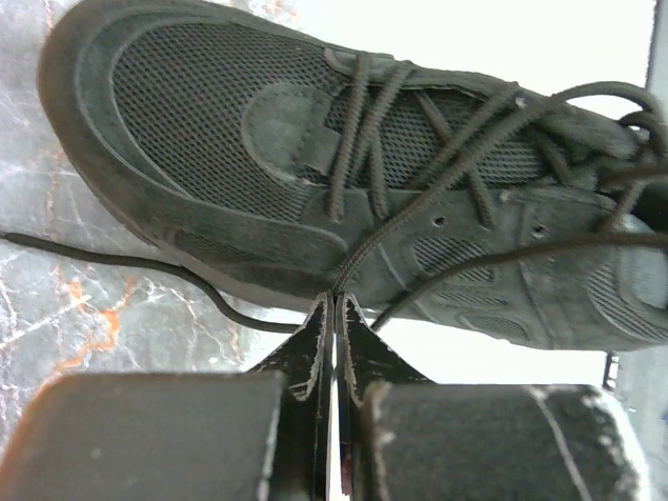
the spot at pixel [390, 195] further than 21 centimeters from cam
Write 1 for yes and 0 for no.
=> 0
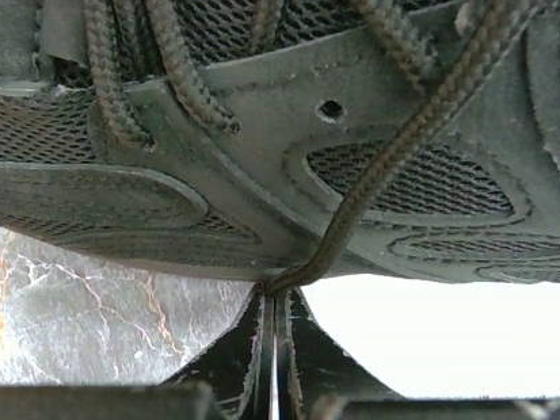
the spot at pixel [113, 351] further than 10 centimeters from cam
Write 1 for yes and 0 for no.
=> 1
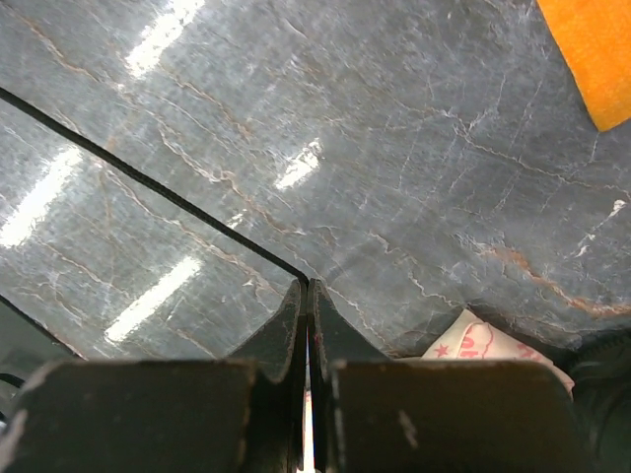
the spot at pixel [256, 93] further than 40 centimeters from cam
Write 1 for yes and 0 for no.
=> 0
